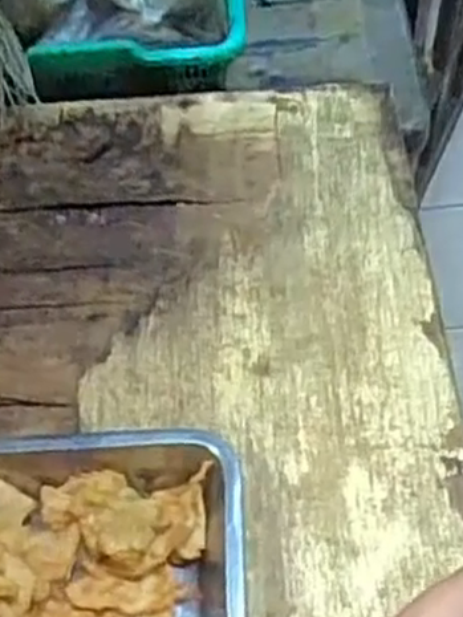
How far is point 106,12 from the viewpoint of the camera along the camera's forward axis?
0.850 meters

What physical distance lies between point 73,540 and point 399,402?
0.821 feet

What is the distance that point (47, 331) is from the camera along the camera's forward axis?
2.331ft

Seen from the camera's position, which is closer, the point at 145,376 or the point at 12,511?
the point at 12,511

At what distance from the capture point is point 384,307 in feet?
2.334

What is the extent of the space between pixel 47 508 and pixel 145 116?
40.7 cm

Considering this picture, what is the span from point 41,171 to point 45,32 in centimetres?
13.2

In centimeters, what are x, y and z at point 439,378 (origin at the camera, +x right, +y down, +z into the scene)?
(15.2, 5.2, 66.6)

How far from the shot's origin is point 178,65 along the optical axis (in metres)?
0.873

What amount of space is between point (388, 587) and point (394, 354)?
7.11 inches

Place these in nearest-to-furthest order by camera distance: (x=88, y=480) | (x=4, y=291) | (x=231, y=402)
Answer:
(x=88, y=480), (x=231, y=402), (x=4, y=291)

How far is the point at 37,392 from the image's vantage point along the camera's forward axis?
67.6 cm

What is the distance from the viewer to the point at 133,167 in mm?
821

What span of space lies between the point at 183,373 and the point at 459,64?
55.42 inches

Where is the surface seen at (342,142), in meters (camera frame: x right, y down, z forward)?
(0.099, -0.146, 0.825)

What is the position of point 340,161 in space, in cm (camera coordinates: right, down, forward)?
(9.5, -12.7, 80.8)

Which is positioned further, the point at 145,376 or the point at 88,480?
the point at 145,376

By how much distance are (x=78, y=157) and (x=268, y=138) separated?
6.80 inches

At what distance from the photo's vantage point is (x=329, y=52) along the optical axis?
39.70 inches

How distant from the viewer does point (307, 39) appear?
3.380 ft

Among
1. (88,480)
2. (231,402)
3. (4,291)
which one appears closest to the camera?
(88,480)

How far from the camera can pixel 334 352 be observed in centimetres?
68.6
